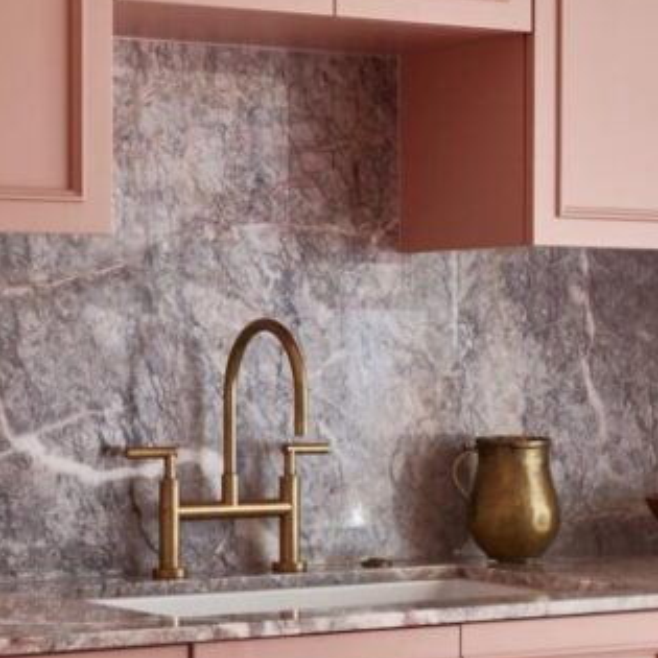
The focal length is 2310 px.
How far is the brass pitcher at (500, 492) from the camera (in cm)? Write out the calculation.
Edge pixels: (506, 435), (506, 564)
True size ≈ 20.7 cm
Size in pixels = 564 - 435 = 129 px
Distance from the camera = focal length × true size / size in pixels = 2310 × 20.7 / 129 = 370.7 cm
